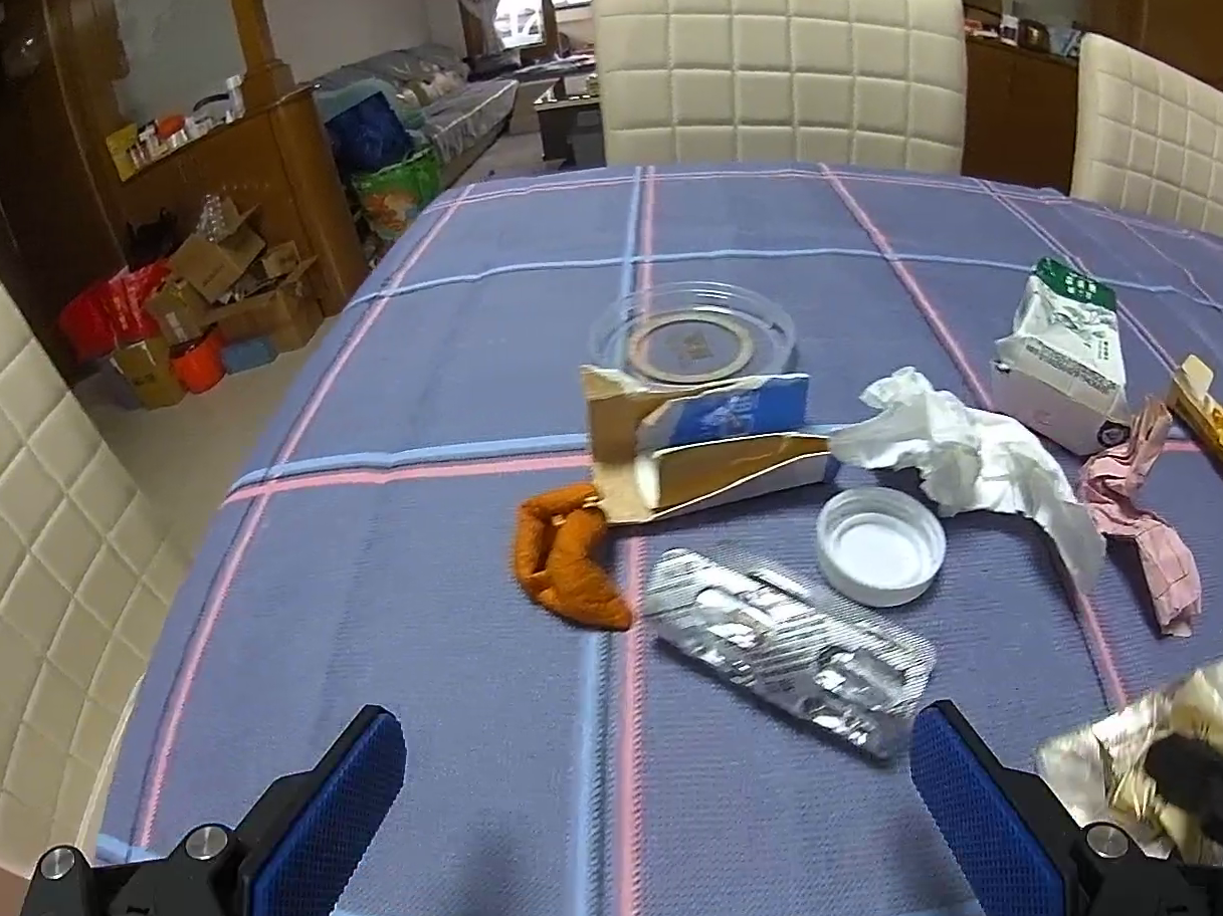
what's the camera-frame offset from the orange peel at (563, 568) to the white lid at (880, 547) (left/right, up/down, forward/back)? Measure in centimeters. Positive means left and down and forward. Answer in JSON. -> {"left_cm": -9.4, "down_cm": -0.6, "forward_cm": 1.0}
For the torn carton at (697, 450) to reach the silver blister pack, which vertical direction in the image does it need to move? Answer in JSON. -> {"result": "down"}
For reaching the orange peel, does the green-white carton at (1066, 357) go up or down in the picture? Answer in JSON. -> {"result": "down"}
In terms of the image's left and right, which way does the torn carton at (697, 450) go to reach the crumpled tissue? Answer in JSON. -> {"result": "right"}
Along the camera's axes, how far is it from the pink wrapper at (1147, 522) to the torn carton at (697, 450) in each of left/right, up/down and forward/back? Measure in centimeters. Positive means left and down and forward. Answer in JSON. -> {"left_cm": 15.4, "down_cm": -2.1, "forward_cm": 2.4}
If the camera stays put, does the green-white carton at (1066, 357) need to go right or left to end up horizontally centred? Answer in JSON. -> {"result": "left"}
